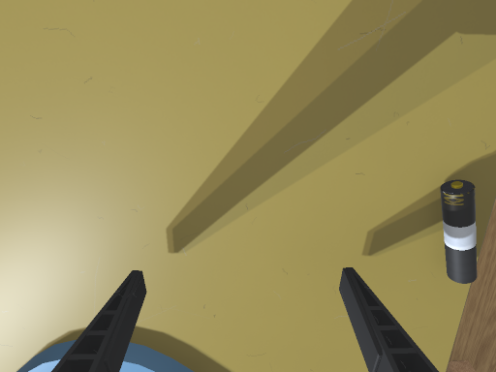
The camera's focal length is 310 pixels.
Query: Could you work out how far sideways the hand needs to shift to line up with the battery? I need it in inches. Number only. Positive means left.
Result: -3.2
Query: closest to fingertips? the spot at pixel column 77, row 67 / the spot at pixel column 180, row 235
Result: spot at pixel column 180, row 235
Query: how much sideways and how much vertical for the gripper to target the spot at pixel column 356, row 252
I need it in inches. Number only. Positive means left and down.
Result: -1.9, -0.2
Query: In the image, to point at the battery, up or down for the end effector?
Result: up
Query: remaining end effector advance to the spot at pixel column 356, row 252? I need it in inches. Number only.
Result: 0.4
